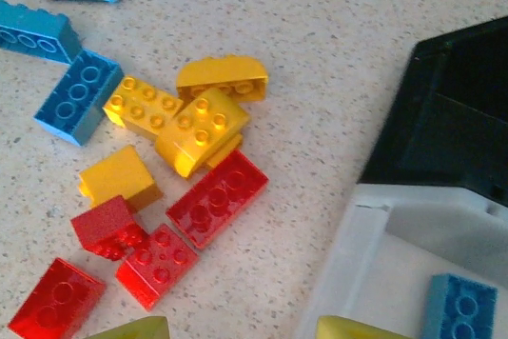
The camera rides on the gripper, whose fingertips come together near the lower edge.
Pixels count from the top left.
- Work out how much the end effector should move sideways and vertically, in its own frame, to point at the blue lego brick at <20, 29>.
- Left: 156mm, then up: 62mm
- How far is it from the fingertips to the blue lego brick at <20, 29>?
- About 276mm
